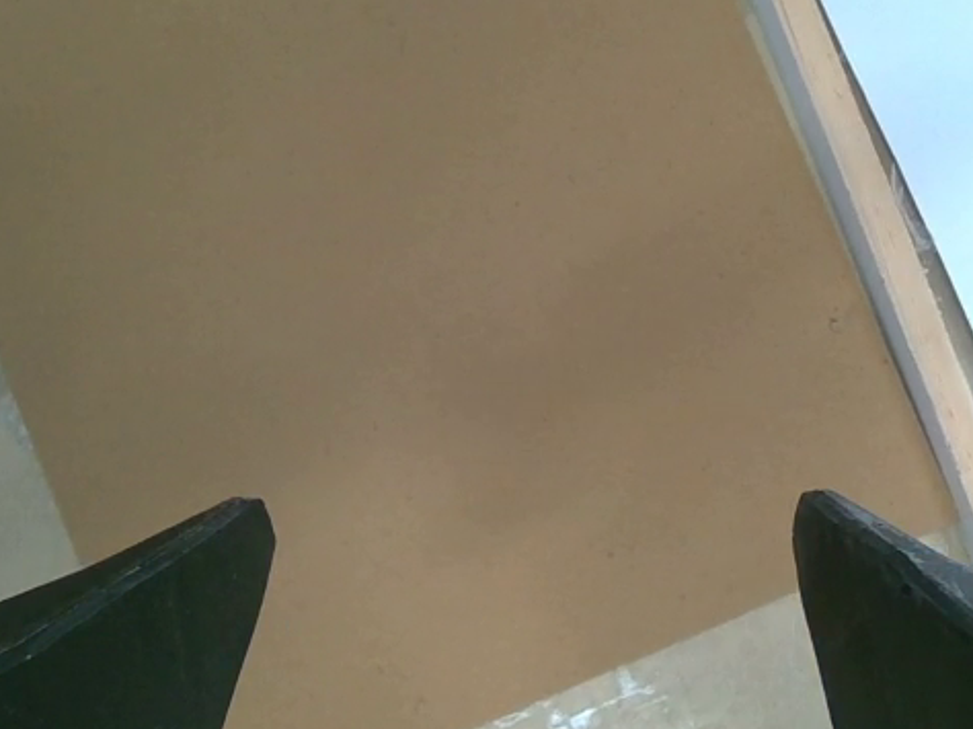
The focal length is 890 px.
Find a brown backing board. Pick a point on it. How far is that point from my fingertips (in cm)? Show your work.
Where the fingertips would meet: pixel (531, 515), depth: about 14.8 cm
Brown backing board: pixel (403, 255), depth: about 32.7 cm
Ahead = object depth - fingertip depth = 32.7 - 14.8 = 17.9 cm
Right of the fingertips: about -5.7 cm
Down from the fingertips: about -6.6 cm
Straight-line distance = sqrt(ahead^2 + right^2 + down^2) = sqrt(17.9^2 + (-5.7)^2 + (-6.6)^2) = 19.9 cm
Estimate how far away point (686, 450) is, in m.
0.327
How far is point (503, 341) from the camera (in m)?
0.327
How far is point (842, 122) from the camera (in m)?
0.330
